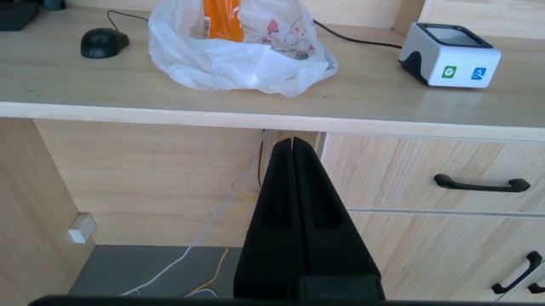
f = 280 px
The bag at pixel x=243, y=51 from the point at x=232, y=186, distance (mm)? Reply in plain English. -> The bag at pixel x=243, y=51 and the point at x=232, y=186 sit about 765 mm from each other.
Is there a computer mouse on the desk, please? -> Yes, there is.
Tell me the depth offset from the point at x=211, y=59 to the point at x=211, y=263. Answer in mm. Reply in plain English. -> The point at x=211, y=263 sits deeper in the scene than the point at x=211, y=59, by 876 mm.
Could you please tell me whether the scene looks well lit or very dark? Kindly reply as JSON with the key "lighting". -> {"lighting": "well lit"}
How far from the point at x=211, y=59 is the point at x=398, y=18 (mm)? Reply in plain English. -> The estimated distance from the point at x=211, y=59 to the point at x=398, y=18 is 620 mm.
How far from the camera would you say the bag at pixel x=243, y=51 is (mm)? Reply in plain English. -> The bag at pixel x=243, y=51 is at a depth of 255 mm.
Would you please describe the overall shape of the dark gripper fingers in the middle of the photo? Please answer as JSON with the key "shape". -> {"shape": "long and tapered, narrowing towards the tips"}
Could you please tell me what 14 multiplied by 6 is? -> 14 multiplied by 6 is 84.
